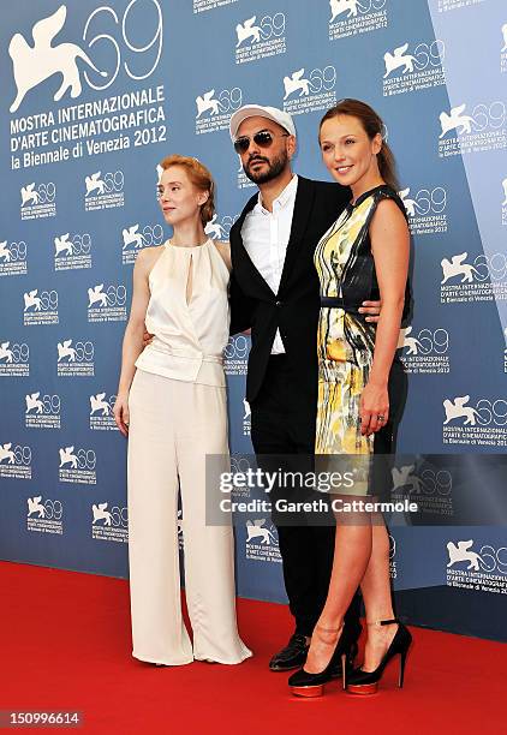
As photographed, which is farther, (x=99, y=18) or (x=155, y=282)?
(x=99, y=18)

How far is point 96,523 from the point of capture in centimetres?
477

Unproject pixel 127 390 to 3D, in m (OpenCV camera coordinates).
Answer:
(-0.41, 0.08, 3.30)

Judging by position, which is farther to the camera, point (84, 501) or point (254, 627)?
point (84, 501)

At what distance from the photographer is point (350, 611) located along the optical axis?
2996 mm

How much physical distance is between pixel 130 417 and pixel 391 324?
3.27 ft

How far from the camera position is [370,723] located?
8.48 ft

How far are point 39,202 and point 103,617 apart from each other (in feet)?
7.05

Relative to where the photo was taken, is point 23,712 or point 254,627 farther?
point 254,627

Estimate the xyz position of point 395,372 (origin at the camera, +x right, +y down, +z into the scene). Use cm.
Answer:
(39, 1, 277)

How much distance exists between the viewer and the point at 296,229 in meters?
3.02

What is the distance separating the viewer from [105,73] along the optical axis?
468 centimetres

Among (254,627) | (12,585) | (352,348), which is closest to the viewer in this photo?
(352,348)

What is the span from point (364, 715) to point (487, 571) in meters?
0.97

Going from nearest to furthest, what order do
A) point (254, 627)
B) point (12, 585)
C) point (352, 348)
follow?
point (352, 348) → point (254, 627) → point (12, 585)

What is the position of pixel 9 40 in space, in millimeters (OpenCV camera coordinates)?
(-1226, -1642, 5062)

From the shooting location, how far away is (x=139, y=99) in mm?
4531

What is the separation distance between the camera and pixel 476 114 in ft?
11.2

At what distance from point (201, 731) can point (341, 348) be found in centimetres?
106

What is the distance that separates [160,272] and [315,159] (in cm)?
100

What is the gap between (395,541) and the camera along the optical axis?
12.1 ft

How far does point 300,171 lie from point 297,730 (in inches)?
85.9

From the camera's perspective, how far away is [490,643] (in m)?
3.41
